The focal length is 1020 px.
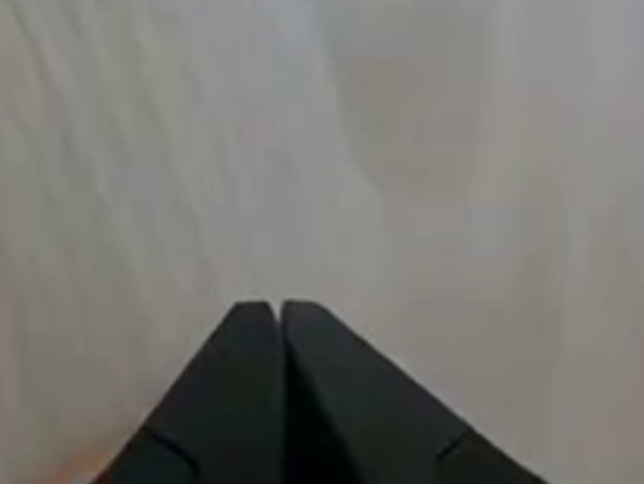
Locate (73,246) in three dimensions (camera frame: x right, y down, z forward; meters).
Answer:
(-0.038, 0.001, 0.151)

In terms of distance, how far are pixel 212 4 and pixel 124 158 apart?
0.085 ft

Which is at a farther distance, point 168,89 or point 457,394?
point 457,394

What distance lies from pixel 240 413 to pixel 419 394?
1.5 cm

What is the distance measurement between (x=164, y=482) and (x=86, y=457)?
0.104 m

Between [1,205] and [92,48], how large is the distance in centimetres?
2.7

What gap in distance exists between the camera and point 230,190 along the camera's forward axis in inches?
6.07

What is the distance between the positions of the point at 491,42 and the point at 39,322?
80mm

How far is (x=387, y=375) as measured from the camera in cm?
8.8

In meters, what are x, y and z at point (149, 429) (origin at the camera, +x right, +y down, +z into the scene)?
(-0.013, 0.014, 0.075)

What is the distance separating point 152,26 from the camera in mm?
142

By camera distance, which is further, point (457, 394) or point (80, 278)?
point (457, 394)

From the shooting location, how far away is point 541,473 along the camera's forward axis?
0.611 feet

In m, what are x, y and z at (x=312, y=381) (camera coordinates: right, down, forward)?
(-0.001, 0.011, 0.085)

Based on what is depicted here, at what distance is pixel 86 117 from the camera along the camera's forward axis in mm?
145

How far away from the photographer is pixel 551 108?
0.161 metres

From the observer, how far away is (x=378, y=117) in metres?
0.155

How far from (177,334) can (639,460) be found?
85 mm

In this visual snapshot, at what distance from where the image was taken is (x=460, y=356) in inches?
6.84

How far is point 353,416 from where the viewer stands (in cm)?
7.9
